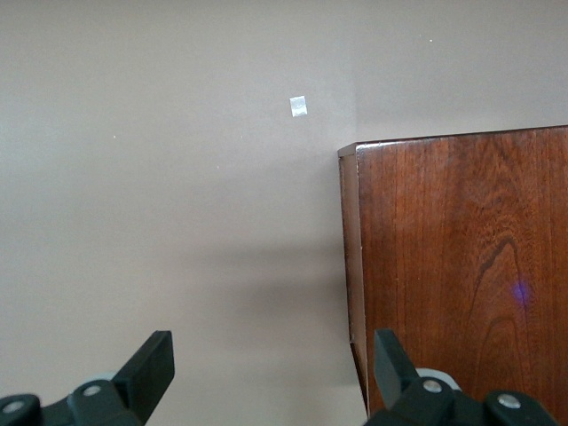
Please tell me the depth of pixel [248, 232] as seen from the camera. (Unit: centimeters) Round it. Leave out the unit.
59

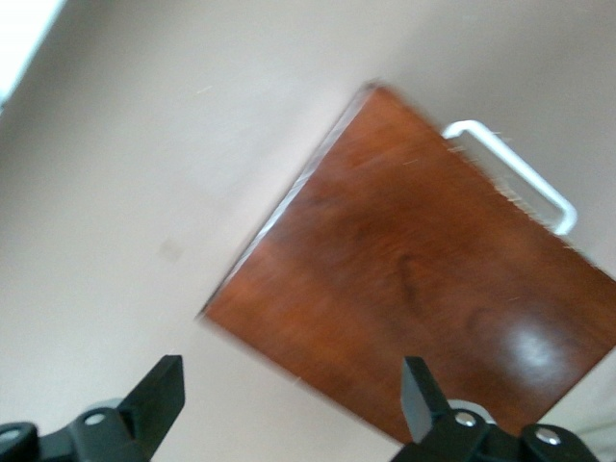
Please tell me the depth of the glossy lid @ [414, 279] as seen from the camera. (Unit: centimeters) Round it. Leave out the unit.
33

